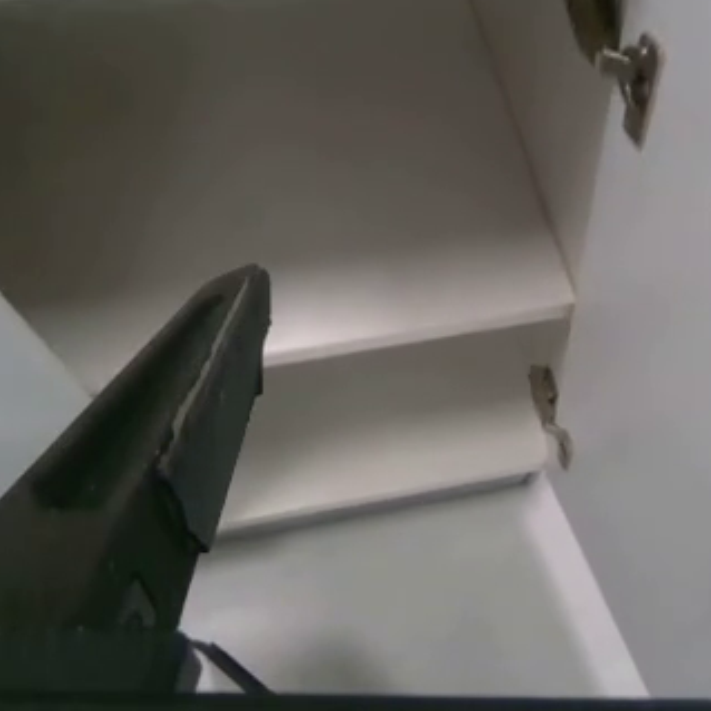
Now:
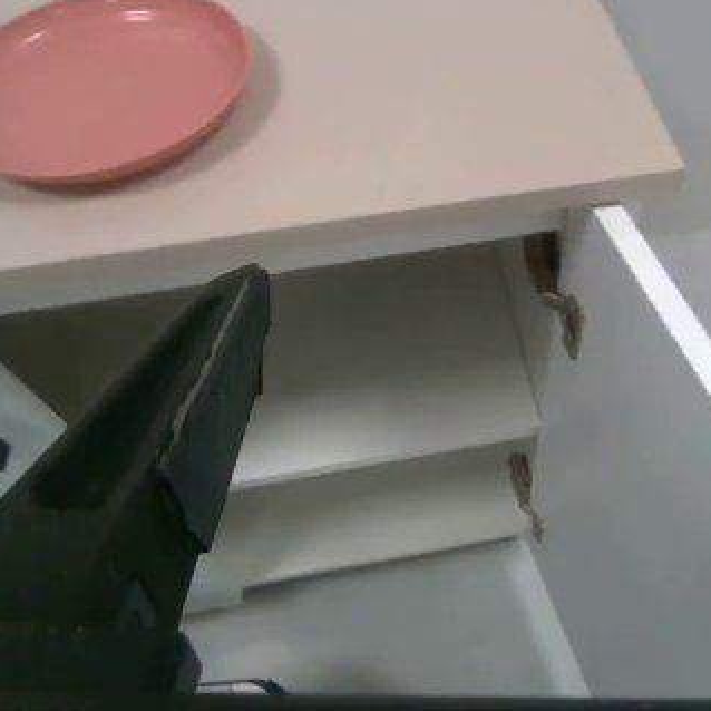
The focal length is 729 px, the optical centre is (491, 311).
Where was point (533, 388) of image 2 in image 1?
[563, 250]
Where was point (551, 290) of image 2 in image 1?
[611, 47]
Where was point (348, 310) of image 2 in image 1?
[338, 178]
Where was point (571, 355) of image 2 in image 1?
[637, 142]
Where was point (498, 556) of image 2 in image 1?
[513, 500]
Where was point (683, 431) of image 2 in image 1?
out of view
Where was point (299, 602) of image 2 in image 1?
[282, 557]
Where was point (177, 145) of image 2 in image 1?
out of view
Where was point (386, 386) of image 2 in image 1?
[385, 259]
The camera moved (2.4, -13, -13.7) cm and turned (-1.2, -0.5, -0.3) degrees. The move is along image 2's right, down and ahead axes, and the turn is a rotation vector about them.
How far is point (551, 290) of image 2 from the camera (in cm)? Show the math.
Match in image 1: (611, 47)
Lens distortion: small
With the camera's turn undone = (611, 47) rotated by (1.2, 0.5, 0.3) degrees = (620, 30)
Parallax in y = 30 − 290 = -260 px
Pixels from centre = 30 − 311 = -281 px
Depth = (focal length × move down − pixels from centre × move ahead) ÷ parallax = (729 × (-13) − (-281) × (-13.7)) ÷ (-260) = (-9477 − 3849.7) ÷ (-260) = -13326.7 ÷ (-260) = 51.3 cm
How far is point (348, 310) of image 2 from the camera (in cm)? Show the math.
Match in image 1: (338, 178)
Lens distortion: small
With the camera's turn undone = (338, 178) rotated by (1.2, 0.5, 0.3) degrees = (345, 162)
Parallax in y = 162 − 310 = -148 px
Pixels from centre = 162 − 311 = -149 px
Depth = (focal length × move down − pixels from centre × move ahead) ÷ parallax = (729 × (-13) − (-149) × (-13.7)) ÷ (-148) = (-9477 − 2041.3) ÷ (-148) = -11518.3 ÷ (-148) = 77.8 cm
